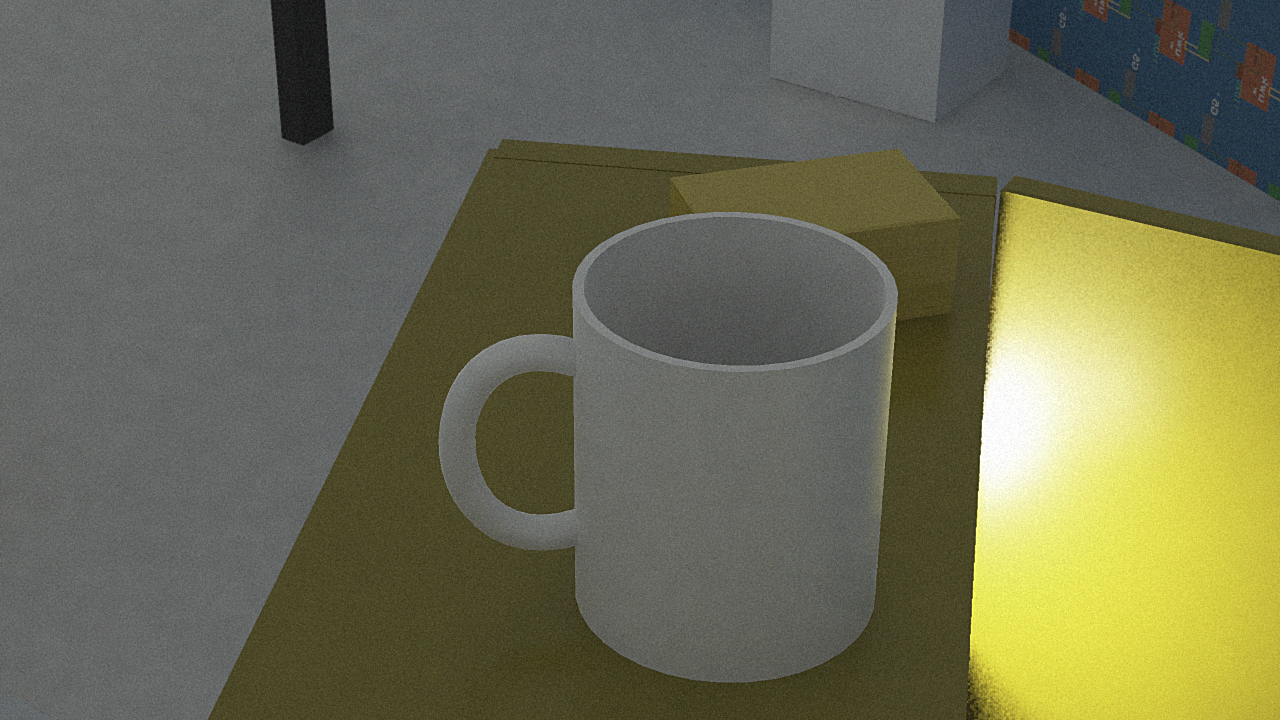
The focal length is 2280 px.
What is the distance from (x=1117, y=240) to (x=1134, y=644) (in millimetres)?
183

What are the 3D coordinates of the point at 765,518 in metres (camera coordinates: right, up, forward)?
(0.032, -0.041, 0.588)

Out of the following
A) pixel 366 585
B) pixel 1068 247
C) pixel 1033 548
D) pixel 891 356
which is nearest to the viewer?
pixel 891 356

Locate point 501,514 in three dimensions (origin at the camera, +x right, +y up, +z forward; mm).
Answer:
(-38, -42, 626)

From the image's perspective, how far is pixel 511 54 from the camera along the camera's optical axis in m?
4.219

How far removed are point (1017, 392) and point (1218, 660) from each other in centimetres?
13.7

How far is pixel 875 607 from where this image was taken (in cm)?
64.4

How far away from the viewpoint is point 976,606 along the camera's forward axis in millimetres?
968

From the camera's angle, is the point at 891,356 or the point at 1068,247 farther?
the point at 1068,247

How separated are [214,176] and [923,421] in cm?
317.2

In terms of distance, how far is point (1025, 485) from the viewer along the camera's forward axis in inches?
36.49

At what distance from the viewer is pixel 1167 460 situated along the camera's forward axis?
0.889 m

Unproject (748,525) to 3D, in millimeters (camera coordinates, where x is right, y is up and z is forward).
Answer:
(28, -43, 588)

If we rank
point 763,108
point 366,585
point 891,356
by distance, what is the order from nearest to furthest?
point 891,356 < point 366,585 < point 763,108

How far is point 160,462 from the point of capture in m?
3.052

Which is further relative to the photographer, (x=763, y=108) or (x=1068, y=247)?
(x=763, y=108)

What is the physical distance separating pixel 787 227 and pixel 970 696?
41.6 centimetres

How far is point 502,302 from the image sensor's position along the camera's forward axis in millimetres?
791

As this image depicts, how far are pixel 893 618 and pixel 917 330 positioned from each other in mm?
161

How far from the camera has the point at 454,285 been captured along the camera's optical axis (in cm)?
80.1

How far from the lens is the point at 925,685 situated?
0.615 meters

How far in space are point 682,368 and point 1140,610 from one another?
0.422 meters

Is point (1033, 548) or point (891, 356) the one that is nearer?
point (891, 356)
